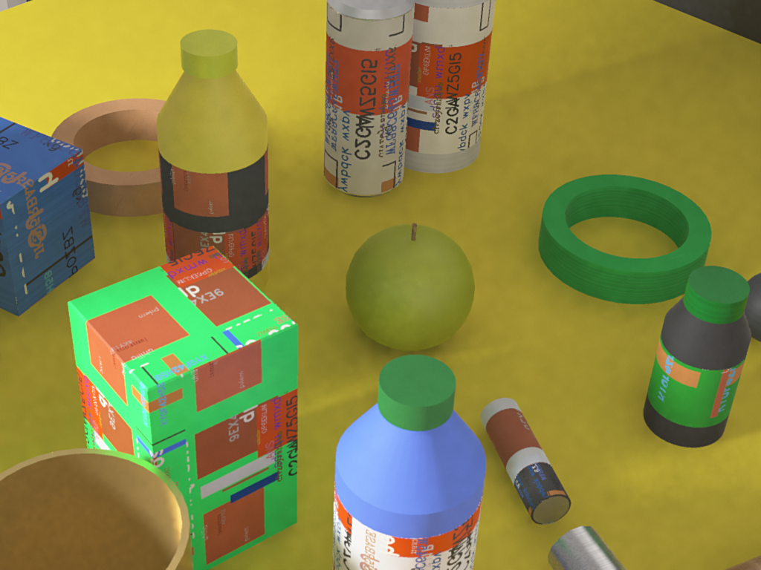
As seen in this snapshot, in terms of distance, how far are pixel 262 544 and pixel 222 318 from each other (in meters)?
0.129

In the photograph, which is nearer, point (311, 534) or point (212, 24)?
point (311, 534)

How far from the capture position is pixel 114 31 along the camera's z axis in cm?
101.4

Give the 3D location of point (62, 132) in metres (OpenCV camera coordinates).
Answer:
(-0.208, -0.100, 0.852)

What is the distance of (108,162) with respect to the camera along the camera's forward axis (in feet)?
2.852

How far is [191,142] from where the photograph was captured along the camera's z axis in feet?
2.266

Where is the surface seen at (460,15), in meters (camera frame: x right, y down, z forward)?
(0.049, -0.167, 0.805)

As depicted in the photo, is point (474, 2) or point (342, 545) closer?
point (342, 545)

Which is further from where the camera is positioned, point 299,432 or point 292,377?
point 299,432

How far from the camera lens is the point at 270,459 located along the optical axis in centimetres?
59.0

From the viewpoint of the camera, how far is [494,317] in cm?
76.0

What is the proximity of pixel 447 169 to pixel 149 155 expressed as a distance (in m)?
0.201

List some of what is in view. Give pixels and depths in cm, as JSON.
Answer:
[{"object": "can", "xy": [366, 94], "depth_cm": 79.8}, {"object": "box", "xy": [197, 394], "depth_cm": 53.6}]

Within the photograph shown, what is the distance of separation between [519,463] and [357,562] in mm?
133

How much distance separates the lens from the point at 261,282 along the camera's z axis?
76.6 centimetres

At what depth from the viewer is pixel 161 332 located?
544 millimetres

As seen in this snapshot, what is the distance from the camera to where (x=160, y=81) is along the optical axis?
0.957 metres

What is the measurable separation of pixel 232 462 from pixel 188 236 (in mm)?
193
